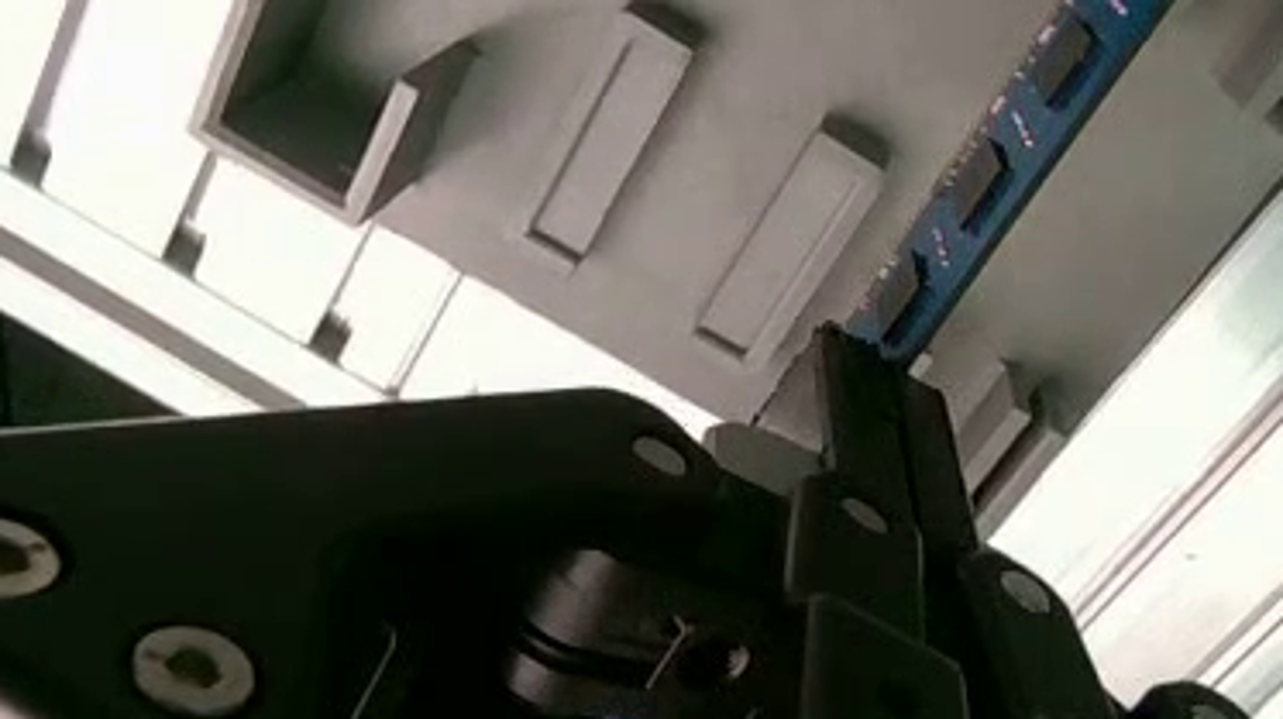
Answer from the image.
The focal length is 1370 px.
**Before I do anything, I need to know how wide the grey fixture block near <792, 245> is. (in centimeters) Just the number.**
1.9

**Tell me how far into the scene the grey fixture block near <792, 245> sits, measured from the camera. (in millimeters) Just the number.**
296

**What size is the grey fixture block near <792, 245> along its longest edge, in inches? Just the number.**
2.2

